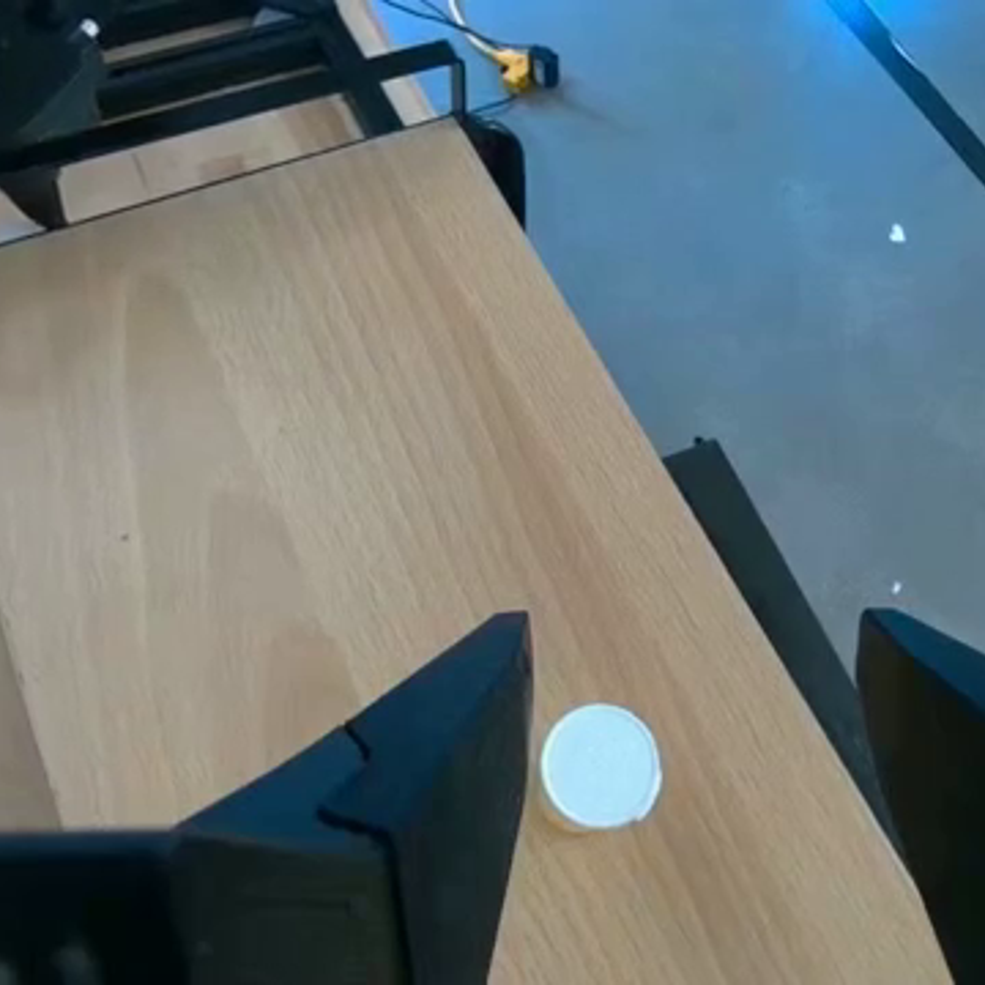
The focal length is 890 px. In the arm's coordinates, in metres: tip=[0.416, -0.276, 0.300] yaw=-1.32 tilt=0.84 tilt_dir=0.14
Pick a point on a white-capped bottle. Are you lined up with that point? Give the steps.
White-capped bottle: pixel (606, 767)
Spot straight below the gripper: (621, 775)
Error right in the image ≈ -0.004 m
Error up in the image ≈ 0.002 m
Image right, in the arm's axes = (cos(yaw), sin(yaw)) = (cos(-1.32), sin(-1.32)) = (0.248, -0.969)
Image up, in the arm's axes = (-sin(yaw), cos(yaw)) = (0.969, 0.248)
Move = error right × image right + error up × image up = -0.004 × (0.248, -0.969) + 0.002 × (0.969, 0.248) = (0.001, 0.004) m
Target = tip + move = (0.416, -0.276) + (0.001, 0.004) = (0.417, -0.272) m
Distance to move = √(0.001² + 0.004²) = 0.004 m
Lined up (within 0.02 m)? 0.004 < 0.02, so yes
